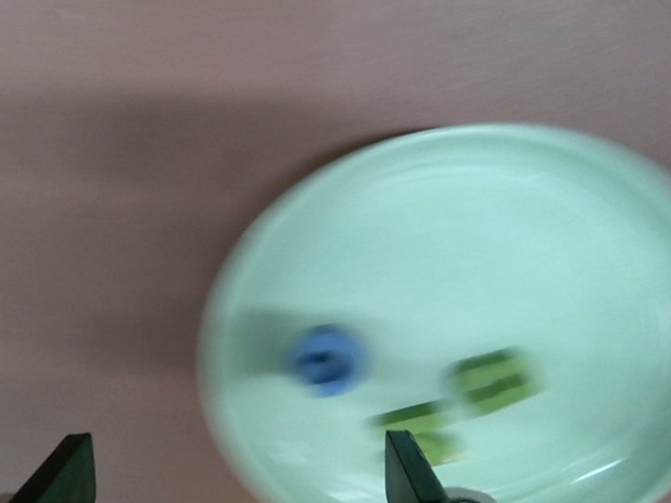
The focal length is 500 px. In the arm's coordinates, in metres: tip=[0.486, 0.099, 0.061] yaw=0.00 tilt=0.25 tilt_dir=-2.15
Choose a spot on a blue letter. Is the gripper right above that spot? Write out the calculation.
Blue letter: at (328, 359)
Spot straight below the gripper: (263, 355)
Gap right in the picture ≈ 0.028 m
Gap up in the picture ≈ -0.002 m
Picture right, in the arm's axes = (cos(yaw), sin(yaw)) = (cos(0.00), sin(0.00)) = (1.000, 0.000)
Picture up, in the arm's axes = (-sin(yaw), cos(yaw)) = (0.000, 1.000)
Move = gap right × picture right + gap up × picture up = 0.028 × (1.000, 0.000) + (-0.002) × (0.000, 1.000) = (0.028, -0.002) m
Goal = tip + move = (0.486, 0.099) + (0.028, -0.002) = (0.514, 0.097) m
Length of the move = √(0.028² + (-0.002)²) = 0.028 m
Lined up (within 0.02 m)? 0.028 ≥ 0.02, so no
